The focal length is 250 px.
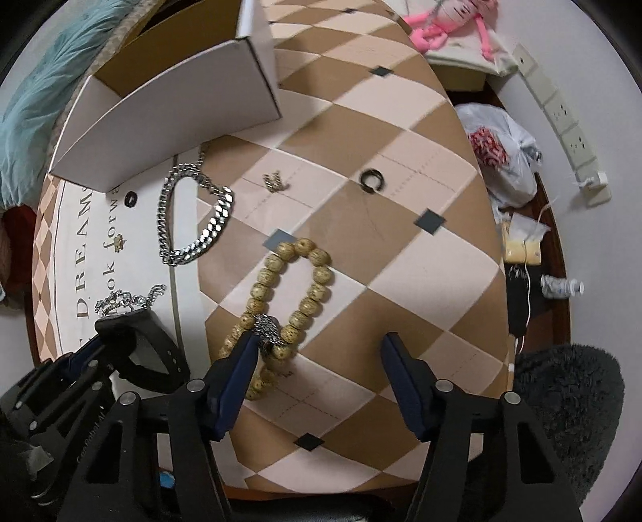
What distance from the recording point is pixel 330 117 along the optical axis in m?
0.134

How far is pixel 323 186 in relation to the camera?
0.431 ft

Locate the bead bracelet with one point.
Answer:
(281, 289)

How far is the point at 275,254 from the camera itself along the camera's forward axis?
0.132 m

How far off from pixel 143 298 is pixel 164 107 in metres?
0.127

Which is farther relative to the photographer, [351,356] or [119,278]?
[119,278]

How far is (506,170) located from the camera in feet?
1.266

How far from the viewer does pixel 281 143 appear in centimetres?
13.6

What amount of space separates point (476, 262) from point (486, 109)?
0.616 meters

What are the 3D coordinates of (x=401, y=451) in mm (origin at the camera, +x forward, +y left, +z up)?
(116, -51, -110)

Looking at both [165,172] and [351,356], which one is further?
[165,172]

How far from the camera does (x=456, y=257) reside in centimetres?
12.0

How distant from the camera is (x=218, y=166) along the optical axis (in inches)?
5.55

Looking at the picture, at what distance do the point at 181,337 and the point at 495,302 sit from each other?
0.192 metres

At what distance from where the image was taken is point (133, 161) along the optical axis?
0.444 feet

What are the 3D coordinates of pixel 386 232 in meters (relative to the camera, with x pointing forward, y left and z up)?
(0.126, -0.036, 0.021)

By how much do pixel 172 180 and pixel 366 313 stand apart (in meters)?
0.155

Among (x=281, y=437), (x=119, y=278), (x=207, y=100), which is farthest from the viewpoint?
(x=119, y=278)
